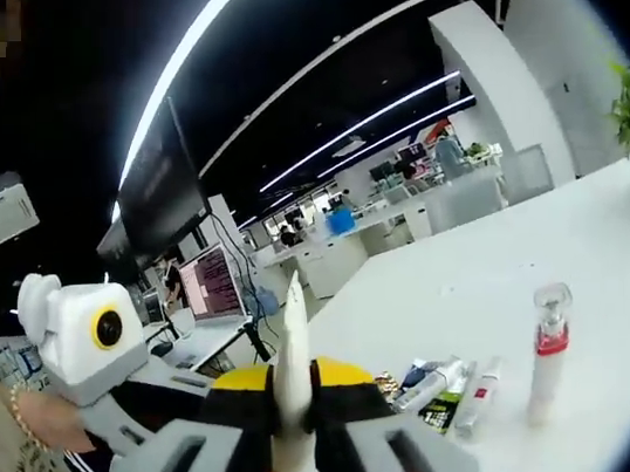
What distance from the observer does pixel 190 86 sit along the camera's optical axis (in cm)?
186.0

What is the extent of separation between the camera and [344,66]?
2.645 meters

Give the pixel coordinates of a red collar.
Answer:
(550,344)

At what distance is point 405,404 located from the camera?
25.3cm

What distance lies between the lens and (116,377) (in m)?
0.094

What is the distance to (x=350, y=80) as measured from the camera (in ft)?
9.883

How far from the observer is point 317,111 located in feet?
11.738

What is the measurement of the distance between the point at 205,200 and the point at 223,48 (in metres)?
2.023

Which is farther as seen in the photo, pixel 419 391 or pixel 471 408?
pixel 419 391

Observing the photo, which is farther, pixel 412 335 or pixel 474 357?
pixel 412 335

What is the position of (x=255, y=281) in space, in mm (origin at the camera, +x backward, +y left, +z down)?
(-3792, 938, 724)

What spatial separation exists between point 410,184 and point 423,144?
131.9 centimetres

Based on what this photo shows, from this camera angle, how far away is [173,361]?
542mm

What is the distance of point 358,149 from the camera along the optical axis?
17.128 ft

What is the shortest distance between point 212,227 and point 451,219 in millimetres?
4153

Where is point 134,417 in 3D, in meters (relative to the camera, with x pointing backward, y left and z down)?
(-0.085, 0.105, 0.107)

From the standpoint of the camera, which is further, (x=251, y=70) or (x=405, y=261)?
(x=251, y=70)

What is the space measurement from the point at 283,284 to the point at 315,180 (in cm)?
264.8
